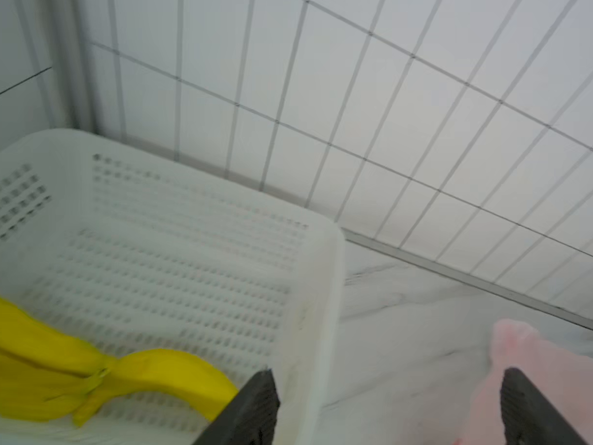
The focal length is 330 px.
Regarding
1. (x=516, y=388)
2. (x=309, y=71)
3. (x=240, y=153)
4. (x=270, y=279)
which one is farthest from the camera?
(x=240, y=153)

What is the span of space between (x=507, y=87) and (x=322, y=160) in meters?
0.284

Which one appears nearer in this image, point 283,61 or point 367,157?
point 283,61

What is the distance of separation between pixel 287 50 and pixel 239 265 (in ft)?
0.887

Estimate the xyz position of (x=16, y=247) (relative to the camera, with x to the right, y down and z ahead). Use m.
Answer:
(-0.278, 0.020, 0.426)

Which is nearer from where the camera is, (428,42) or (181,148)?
(428,42)

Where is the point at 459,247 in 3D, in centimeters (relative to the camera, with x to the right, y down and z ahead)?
(30.0, 4.5, 55.8)

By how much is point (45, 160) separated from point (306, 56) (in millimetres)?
299

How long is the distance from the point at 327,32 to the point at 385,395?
431mm

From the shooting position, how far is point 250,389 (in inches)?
3.36

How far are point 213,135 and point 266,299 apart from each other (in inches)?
10.15

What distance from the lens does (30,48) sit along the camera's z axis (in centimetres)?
45.0

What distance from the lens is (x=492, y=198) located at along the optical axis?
0.471 m

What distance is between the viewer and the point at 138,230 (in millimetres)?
455

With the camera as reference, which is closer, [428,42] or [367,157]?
[428,42]

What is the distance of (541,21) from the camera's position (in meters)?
0.303

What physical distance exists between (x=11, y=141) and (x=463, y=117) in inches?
22.14

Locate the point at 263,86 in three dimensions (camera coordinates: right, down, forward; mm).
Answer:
(-41, -178, 468)

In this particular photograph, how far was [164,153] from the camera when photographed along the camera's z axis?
0.609 meters

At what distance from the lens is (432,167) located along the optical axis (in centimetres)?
46.9

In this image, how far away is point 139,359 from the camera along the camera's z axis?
35.7cm

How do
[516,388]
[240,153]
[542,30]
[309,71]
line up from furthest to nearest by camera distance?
[240,153] > [309,71] > [542,30] > [516,388]

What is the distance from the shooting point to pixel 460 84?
37.7 centimetres
